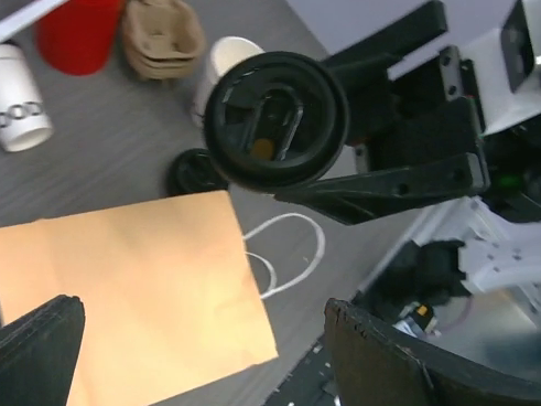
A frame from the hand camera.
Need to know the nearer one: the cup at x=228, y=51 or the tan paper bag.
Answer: The tan paper bag.
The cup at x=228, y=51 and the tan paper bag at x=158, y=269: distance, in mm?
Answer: ~326 millimetres.
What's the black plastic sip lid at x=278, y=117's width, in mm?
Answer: ~88 millimetres.
